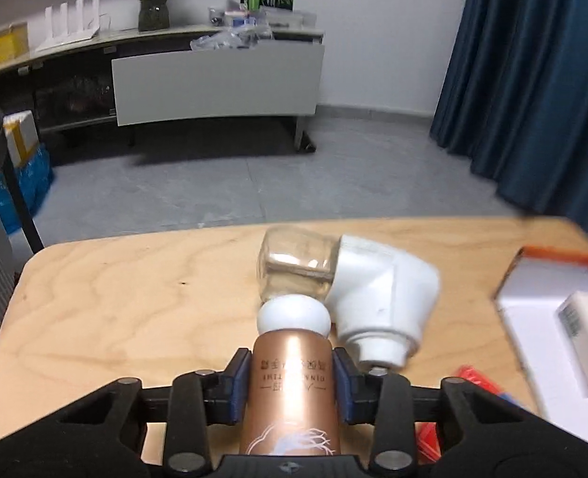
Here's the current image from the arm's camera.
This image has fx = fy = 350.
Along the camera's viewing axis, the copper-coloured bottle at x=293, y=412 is 10.2 cm out.
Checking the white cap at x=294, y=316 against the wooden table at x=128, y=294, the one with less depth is the white cap.
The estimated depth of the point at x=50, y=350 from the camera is 16.6 cm.
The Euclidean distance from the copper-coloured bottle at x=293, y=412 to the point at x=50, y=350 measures 16.0 cm.
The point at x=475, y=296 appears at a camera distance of 24.0 cm.
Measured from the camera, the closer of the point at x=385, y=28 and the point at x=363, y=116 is the point at x=385, y=28.
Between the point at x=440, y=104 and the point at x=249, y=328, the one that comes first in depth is the point at x=249, y=328.
